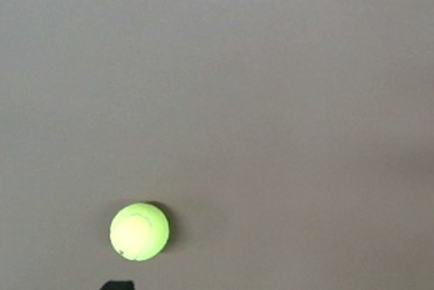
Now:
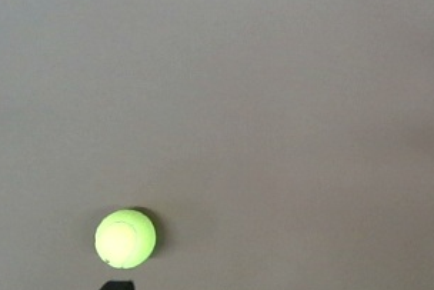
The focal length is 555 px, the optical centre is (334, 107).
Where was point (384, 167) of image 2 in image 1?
[395, 171]
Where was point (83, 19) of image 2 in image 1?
[110, 15]
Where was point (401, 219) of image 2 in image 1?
[410, 223]
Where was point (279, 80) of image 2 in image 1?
[296, 82]
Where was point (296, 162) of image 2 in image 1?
[309, 163]
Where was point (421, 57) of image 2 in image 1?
out of view
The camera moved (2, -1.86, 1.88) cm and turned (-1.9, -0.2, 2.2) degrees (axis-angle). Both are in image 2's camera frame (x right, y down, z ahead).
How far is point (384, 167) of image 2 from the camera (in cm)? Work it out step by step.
In image 1: (395, 171)
Lens distortion: small
With the camera's turn undone = (395, 171) rotated by (1.9, 0.2, -2.2) degrees = (399, 150)
Parallax in y = 150 − 167 = -17 px
Pixels from centre = 150 − 107 = 43 px
Depth = (focal length × move down − pixels from centre × move ahead) ÷ parallax = (555 × (-1.86) − 43 × 1.88) ÷ (-17) = (-1032.3 − 80.84) ÷ (-17) = -1113.14 ÷ (-17) = 65.5 cm
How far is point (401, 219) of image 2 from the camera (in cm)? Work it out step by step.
In image 1: (410, 223)
Lens distortion: small
With the camera's turn undone = (410, 223) rotated by (1.9, 0.2, -2.2) degrees = (416, 201)
Parallax in y = 201 − 219 = -18 px
Pixels from centre = 201 − 107 = 94 px
Depth = (focal length × move down − pixels from centre × move ahead) ÷ parallax = (555 × (-1.86) − 94 × 1.88) ÷ (-18) = (-1032.3 − 176.72) ÷ (-18) = -1209.02 ÷ (-18) = 67.2 cm
